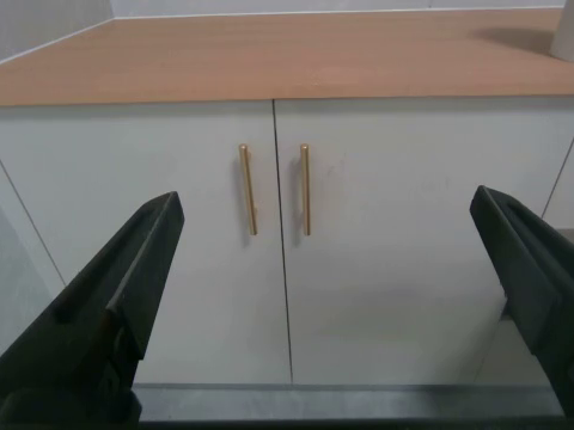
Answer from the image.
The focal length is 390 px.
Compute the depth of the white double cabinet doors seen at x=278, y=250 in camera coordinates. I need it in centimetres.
64.1 cm.
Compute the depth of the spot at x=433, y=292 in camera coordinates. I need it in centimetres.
69.4 cm.
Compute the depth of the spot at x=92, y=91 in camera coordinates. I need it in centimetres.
48.9 cm.
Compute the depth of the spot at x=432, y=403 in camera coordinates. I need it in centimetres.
94.1 cm.
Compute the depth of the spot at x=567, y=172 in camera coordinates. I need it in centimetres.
54.4 cm.
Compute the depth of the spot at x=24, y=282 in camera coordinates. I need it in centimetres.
64.7 cm.
